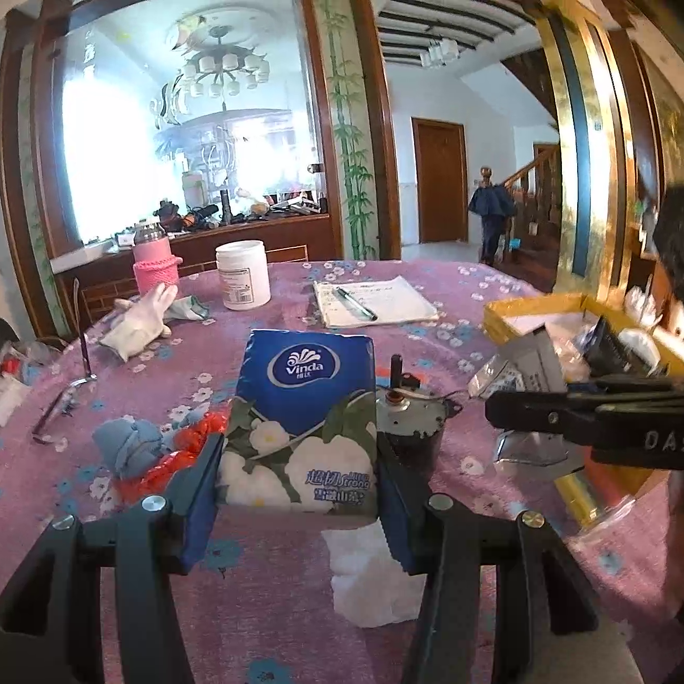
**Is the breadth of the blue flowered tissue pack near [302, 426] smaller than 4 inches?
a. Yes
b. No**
a

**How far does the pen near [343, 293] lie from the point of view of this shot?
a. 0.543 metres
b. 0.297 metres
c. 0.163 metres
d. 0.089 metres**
a

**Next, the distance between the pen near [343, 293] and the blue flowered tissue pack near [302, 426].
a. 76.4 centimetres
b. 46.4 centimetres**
b

